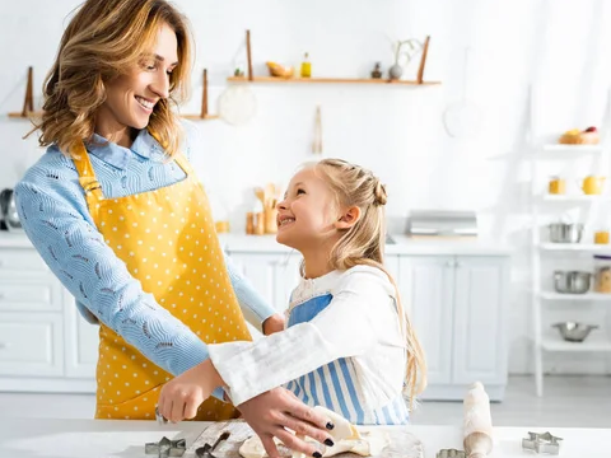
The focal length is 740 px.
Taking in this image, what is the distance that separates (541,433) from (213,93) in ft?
11.4

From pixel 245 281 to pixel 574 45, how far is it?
3333 mm

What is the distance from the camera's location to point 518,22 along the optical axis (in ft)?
14.0

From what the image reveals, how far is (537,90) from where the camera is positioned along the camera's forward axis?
4273mm

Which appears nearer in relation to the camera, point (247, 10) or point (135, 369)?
point (135, 369)

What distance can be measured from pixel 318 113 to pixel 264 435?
11.3 feet

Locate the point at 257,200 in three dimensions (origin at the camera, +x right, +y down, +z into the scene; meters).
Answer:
(-0.28, -0.17, 4.32)

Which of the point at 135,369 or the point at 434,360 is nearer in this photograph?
the point at 135,369

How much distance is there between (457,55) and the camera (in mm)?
4284

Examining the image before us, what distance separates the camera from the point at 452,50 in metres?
4.28

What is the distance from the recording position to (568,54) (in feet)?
14.0

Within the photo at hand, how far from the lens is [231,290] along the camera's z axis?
1545mm

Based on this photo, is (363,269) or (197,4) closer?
(363,269)

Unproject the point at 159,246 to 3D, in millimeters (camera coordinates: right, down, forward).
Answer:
(-273, 32, 1385)

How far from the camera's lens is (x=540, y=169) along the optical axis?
4323mm

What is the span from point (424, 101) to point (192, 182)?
118 inches

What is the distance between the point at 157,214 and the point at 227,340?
298 millimetres

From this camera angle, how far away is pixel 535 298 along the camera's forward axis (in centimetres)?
412

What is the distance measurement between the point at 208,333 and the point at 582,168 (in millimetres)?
3431

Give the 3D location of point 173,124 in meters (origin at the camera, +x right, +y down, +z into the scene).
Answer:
(-0.27, -0.21, 1.51)

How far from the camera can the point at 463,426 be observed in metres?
1.17
